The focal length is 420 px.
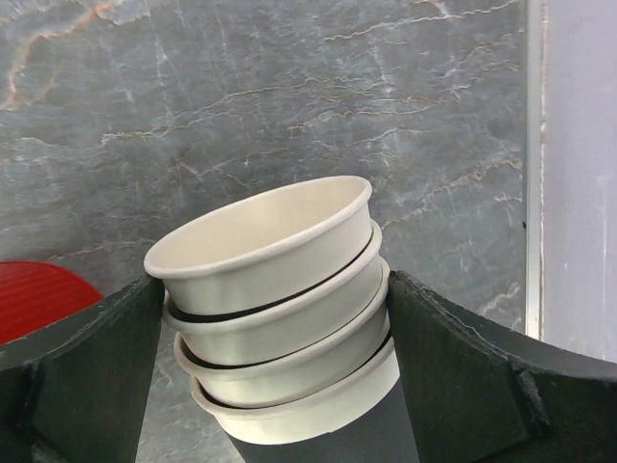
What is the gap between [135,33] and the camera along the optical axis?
0.211 meters

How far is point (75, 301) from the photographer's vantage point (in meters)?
0.182

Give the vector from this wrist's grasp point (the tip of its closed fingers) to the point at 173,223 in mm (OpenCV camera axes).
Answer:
(-60, -22, 66)

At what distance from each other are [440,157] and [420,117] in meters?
0.025

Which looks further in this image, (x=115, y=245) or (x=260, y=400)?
(x=115, y=245)

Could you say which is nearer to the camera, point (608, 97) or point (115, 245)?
point (115, 245)

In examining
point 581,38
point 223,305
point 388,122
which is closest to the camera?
point 223,305

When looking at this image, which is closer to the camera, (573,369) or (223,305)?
(573,369)

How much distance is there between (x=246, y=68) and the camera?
0.719ft

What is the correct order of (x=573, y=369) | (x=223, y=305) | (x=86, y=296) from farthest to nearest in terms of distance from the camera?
1. (x=86, y=296)
2. (x=223, y=305)
3. (x=573, y=369)

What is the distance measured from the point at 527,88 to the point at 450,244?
0.100 m

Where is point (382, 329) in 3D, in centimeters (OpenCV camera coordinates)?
(2.4, 3.3, 14.0)

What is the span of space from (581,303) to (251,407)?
224mm

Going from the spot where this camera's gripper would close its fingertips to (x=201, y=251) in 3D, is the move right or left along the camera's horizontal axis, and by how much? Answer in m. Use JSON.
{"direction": "left", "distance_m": 0.034}

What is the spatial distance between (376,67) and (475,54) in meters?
0.058

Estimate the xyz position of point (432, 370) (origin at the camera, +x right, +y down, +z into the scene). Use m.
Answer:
(0.031, 0.035, 0.107)

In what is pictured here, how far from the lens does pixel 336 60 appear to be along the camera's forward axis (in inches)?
8.92

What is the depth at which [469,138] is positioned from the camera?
23.8 cm

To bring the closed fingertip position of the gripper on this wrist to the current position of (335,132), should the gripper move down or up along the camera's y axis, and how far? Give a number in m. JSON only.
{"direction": "up", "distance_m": 0.071}

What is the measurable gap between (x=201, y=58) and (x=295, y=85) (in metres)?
0.052

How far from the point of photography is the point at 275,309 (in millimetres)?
117

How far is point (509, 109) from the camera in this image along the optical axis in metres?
0.242

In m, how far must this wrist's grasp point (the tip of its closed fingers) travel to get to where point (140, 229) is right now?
0.101

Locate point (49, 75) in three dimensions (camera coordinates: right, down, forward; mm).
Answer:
(-133, -80, 204)

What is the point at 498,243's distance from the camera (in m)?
0.242

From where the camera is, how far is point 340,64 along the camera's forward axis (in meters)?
0.227
